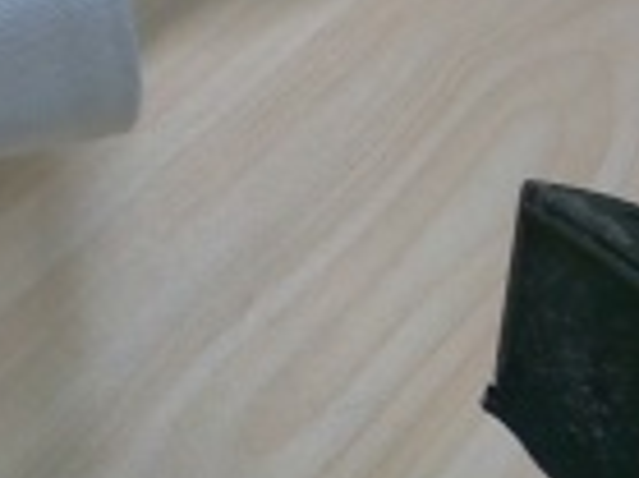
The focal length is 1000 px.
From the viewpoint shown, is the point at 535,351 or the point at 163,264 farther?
the point at 163,264

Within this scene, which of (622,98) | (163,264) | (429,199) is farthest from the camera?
(622,98)

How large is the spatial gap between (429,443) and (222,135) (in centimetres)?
6.7

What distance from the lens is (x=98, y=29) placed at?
4.34 inches

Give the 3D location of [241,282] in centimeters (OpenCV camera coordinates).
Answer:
(-1.4, 0.7, 17.3)

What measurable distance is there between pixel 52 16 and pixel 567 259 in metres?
0.057

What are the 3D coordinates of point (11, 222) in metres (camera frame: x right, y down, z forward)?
(-0.053, -0.003, 0.166)

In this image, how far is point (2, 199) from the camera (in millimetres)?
168

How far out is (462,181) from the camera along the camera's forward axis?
20.2 cm

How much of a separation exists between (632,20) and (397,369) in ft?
0.393

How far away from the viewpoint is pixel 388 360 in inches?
6.78

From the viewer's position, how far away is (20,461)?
142 mm

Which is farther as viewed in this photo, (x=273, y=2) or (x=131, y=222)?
(x=273, y=2)

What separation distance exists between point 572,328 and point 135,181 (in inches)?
4.01

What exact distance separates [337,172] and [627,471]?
0.111 m

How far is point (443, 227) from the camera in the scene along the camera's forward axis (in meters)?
0.193

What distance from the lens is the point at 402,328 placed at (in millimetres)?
177

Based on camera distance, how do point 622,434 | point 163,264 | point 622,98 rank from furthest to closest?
point 622,98 → point 163,264 → point 622,434

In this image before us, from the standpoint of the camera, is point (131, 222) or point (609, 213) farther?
point (131, 222)

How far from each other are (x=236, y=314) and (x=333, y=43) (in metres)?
0.074

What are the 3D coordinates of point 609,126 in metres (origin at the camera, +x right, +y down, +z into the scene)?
(0.057, -0.024, 0.223)

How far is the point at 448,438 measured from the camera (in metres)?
0.167

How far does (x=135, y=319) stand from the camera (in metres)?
0.162
